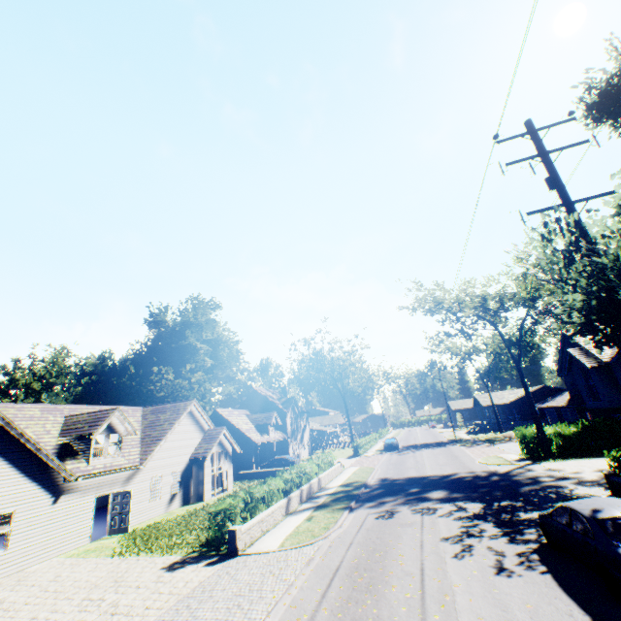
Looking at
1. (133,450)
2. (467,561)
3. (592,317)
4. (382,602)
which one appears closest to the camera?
(382,602)

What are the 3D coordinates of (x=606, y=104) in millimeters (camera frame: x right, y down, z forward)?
(8003, -5567, 8383)

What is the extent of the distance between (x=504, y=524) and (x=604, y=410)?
92.8 feet

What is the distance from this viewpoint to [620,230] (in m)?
6.37

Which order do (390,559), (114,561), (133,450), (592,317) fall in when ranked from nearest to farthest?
(592,317)
(390,559)
(114,561)
(133,450)

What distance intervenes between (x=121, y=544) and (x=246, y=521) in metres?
6.76

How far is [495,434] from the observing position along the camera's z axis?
49.6m

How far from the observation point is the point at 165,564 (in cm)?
1251

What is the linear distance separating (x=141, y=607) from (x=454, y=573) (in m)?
9.40

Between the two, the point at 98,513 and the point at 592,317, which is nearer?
the point at 592,317

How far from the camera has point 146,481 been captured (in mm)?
20797

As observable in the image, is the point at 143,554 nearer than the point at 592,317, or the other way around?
the point at 592,317

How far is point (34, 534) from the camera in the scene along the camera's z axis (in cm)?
1449

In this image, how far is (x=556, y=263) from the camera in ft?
23.4

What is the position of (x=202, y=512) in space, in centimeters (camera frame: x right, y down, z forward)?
(-710, 1329, 2039)

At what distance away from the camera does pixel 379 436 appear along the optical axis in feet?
232

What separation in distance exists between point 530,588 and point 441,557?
2795mm

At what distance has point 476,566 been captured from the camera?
937 cm

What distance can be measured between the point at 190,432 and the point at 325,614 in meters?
20.9

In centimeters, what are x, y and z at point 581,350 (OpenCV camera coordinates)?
(2706, 402, 3098)

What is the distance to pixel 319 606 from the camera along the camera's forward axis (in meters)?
8.23

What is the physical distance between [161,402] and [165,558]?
53.3 metres

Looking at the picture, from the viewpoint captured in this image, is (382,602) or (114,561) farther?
(114,561)
